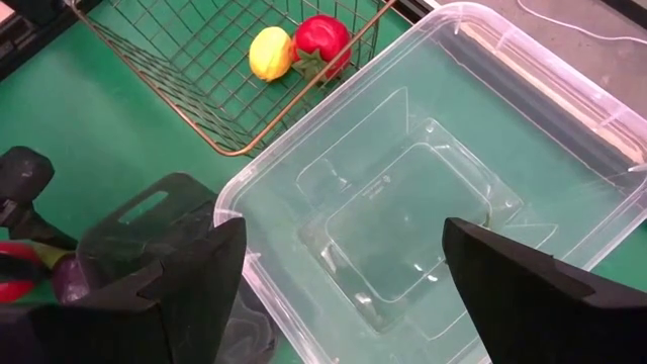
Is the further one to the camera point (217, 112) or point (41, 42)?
point (41, 42)

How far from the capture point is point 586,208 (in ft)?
1.074

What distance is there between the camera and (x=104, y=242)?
337 mm

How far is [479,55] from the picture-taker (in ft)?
0.840

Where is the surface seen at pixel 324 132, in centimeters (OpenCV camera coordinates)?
(0.1, -3.7, 25.6)

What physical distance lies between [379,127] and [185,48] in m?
0.320

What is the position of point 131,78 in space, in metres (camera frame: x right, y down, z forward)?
(-0.272, -0.147, 0.467)

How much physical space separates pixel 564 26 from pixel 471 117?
128.2 centimetres

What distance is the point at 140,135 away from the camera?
43.9 cm

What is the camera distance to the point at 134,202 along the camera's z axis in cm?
33.1

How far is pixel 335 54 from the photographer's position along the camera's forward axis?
1.170 ft

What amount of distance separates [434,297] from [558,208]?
15.5 centimetres

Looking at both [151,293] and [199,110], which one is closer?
[151,293]

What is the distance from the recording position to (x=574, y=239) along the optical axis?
20.6 cm

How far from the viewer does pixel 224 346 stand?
0.348 meters

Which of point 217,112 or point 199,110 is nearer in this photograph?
point 199,110
